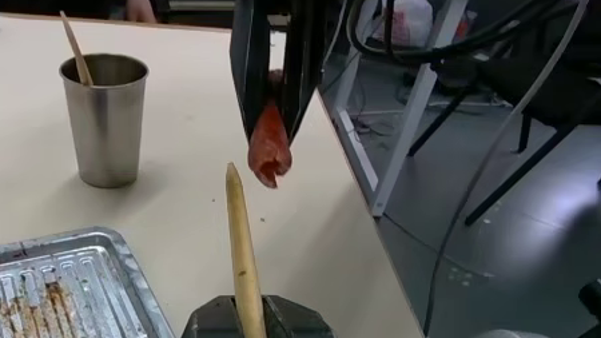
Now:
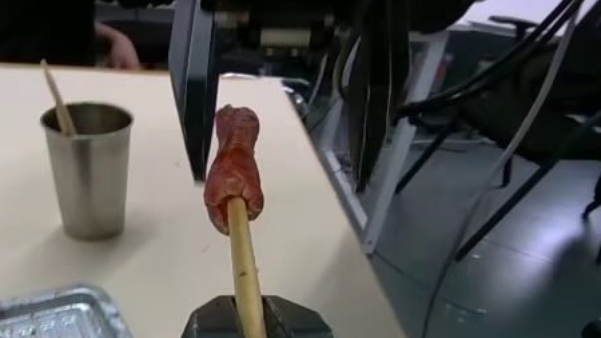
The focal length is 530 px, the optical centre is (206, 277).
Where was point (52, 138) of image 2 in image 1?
[70, 88]
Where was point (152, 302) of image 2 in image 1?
[163, 246]
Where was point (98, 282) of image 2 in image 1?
[113, 226]
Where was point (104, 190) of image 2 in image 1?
[120, 139]
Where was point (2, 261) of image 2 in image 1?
[22, 205]
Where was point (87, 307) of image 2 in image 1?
[103, 249]
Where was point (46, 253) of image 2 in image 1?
[63, 198]
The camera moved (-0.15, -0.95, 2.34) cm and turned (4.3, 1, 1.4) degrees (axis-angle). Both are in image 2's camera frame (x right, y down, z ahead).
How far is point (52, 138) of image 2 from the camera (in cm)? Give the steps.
Same point in image 1: (70, 88)
Lens distortion: small
With the camera's turn undone = (70, 88) rotated by (-4.3, -1, -1.4) degrees = (59, 134)
Parallax in x = 59 - 52 = 7 px, too small to triangulate
Depth ≈ 34.8 cm
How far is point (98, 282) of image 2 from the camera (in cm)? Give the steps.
Same point in image 1: (113, 226)
Lens distortion: small
With the camera's turn undone = (113, 226) rotated by (-4.3, -1, -1.4) degrees = (103, 268)
Parallax in y = 268 - 282 = -14 px
Pixels from centre = 268 - 277 = -9 px
Depth = (focal length · move down - pixels from centre · move ahead) / parallax = (530 · (-0.95) - (-9) · 2.34) / (-14) = (-503.5 - (-21.06)) / (-14) = -482.44 / (-14) = 34.5 cm
